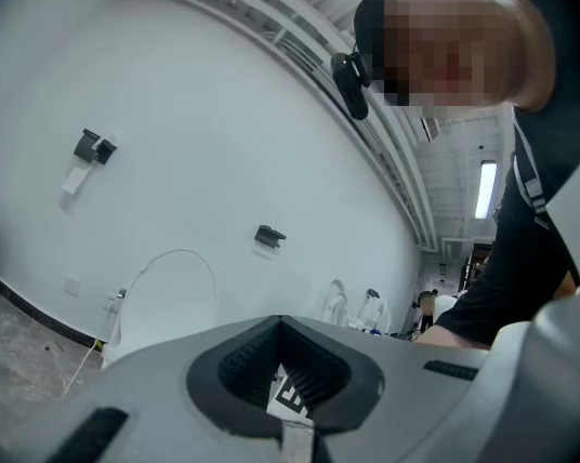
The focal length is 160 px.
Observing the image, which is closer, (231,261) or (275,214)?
(231,261)

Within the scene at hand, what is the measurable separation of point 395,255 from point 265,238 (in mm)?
2369

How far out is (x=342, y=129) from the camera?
62.06 inches

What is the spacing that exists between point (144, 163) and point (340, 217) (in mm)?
1534

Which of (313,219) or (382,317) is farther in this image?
(382,317)

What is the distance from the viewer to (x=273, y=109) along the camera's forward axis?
3.559 ft

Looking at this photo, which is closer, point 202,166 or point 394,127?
point 202,166

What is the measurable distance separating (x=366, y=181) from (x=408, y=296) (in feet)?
9.98

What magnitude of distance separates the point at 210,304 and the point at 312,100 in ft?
5.92

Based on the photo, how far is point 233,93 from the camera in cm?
89.5

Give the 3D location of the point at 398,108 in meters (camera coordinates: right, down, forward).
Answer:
(1.054, -1.175, 1.211)

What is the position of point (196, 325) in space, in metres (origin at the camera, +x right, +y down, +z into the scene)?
(-0.372, 0.378, 0.541)

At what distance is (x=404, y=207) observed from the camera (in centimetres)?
232.2

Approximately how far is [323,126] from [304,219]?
3.087ft

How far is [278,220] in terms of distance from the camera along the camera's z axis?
1129mm

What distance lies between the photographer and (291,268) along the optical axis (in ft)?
3.93

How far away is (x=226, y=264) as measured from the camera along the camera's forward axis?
3.007ft

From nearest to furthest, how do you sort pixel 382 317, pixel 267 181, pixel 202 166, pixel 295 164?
1. pixel 202 166
2. pixel 267 181
3. pixel 295 164
4. pixel 382 317

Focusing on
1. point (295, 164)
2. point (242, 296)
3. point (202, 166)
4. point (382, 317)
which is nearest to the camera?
point (202, 166)

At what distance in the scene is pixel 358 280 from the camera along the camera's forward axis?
1.75 m

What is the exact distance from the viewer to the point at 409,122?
1.32 metres

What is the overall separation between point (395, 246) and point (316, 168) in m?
1.98

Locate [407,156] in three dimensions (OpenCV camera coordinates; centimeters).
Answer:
(132.9, -84.9, 156.0)
